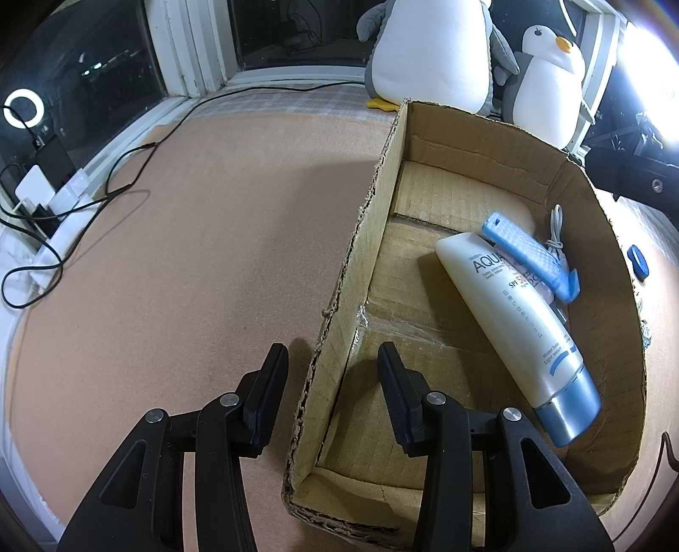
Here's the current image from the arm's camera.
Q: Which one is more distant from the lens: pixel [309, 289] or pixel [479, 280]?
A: pixel [309, 289]
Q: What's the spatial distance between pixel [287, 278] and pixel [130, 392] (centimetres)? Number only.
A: 13.2
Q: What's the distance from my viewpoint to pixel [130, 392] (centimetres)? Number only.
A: 11.9
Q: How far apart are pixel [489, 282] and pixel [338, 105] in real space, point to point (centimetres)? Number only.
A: 30.5
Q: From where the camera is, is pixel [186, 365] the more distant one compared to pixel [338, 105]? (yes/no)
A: No
